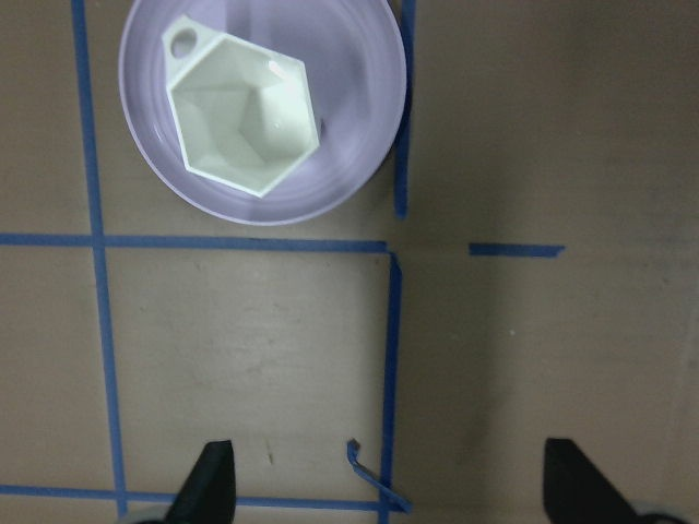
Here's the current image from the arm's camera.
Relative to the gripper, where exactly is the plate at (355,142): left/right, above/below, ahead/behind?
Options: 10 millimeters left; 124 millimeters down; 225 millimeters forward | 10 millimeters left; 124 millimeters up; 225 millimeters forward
10 millimeters left; 124 millimeters up; 225 millimeters forward
